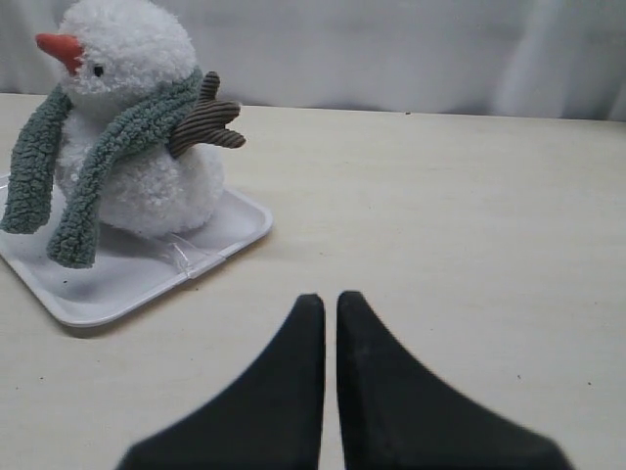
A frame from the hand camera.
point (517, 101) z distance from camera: 71 cm.
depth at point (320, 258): 43 cm.
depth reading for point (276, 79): 70 cm.
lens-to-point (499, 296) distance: 40 cm.
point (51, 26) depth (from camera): 64 cm.
